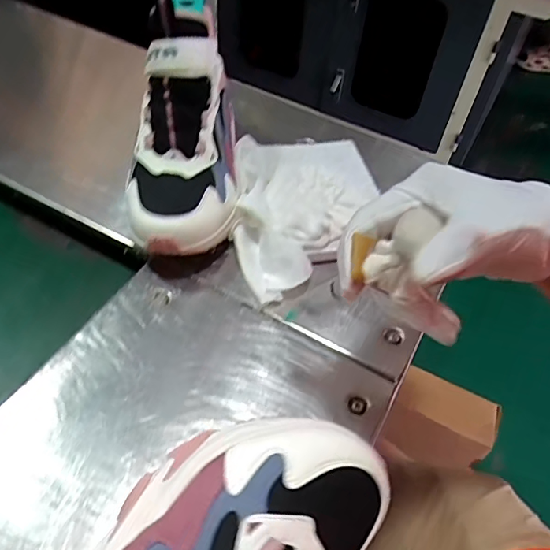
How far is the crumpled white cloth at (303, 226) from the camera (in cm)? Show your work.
Opposite edges: (278, 145), (278, 302)
True size ≈ 15.0 cm
Size in the image = 302 − 145 = 157 px
Focal length ≈ 510 px
Distance = focal length × true size / size in the image = 510 × 15.0 / 157 = 48.7 cm
